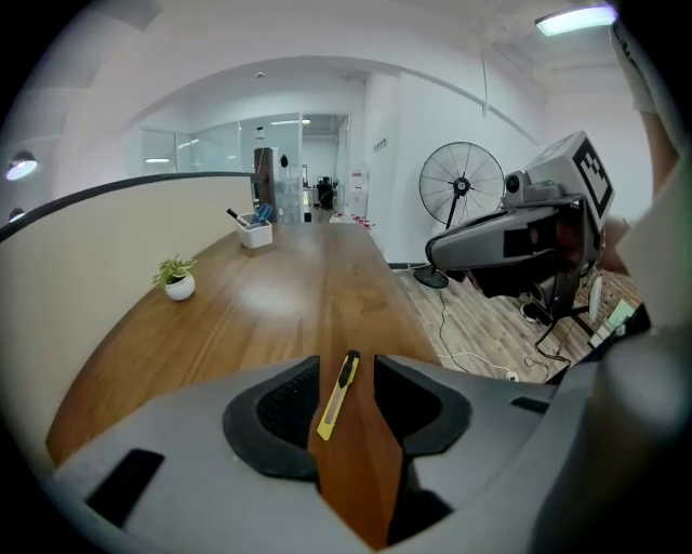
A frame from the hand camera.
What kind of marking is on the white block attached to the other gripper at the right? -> A black-and-white square marker pattern
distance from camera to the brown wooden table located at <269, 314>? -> 24.1 cm
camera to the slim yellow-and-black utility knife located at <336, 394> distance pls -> 14.4 cm
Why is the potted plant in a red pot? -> The plant's pot is actually white, not red.
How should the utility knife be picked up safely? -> Make sure the blade is retracted and grip it by the handle's body.
